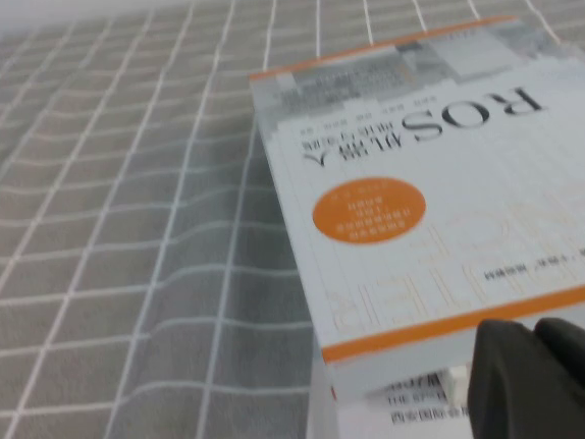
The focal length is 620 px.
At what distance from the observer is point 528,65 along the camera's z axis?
1.205 ft

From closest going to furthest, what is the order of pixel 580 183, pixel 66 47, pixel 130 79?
pixel 580 183
pixel 130 79
pixel 66 47

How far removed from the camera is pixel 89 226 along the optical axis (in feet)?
1.30

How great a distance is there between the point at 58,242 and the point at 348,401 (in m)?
0.23

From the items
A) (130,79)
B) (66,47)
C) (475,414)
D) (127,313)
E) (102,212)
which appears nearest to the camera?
(475,414)

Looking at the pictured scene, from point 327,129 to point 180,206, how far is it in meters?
0.11

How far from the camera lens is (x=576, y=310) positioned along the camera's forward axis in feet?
0.74

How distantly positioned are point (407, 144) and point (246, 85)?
22.8 centimetres

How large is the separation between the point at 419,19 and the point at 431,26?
0.066ft

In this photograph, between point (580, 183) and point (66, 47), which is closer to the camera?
point (580, 183)

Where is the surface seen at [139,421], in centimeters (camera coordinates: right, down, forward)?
(-6.7, 8.9, 27.0)

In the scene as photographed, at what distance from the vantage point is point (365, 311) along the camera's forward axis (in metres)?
0.24

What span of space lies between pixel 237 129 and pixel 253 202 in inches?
3.79

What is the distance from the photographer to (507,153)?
0.986 feet

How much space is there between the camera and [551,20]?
510 mm

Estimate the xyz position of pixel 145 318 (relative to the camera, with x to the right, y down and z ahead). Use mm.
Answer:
(-77, 52, 323)

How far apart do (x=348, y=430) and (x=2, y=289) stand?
0.759ft

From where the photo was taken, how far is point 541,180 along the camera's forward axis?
28.0 centimetres

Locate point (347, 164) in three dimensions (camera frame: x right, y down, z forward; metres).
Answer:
(0.028, -0.028, 0.315)

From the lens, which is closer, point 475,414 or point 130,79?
point 475,414

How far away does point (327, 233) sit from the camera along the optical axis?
0.905 ft

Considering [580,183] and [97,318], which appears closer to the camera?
[580,183]

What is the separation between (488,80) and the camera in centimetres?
36.0
